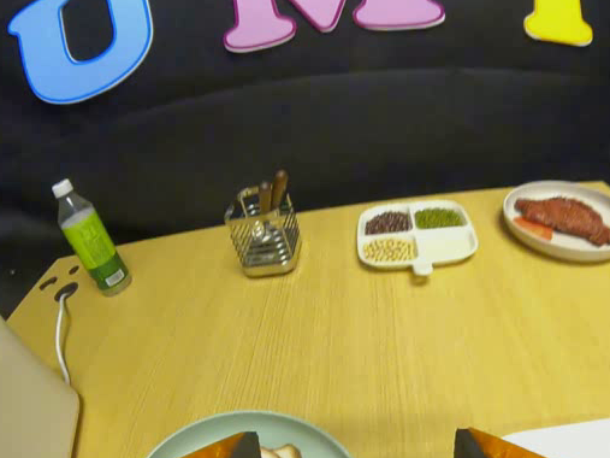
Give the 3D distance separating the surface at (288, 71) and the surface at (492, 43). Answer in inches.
It's about 13.5in.
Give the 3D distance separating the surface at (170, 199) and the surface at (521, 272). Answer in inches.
It's about 24.1in.
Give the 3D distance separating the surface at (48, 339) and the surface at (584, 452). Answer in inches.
It's about 27.3in.
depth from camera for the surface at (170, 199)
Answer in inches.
Close to 28.5in.
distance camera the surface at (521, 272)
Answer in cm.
Roughly 40.5cm.
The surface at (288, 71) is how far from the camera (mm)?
That's 596mm.
